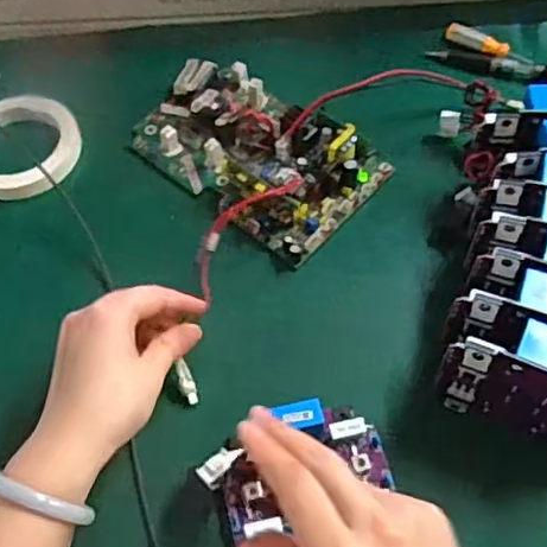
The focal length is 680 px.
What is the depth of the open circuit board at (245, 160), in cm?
55.1
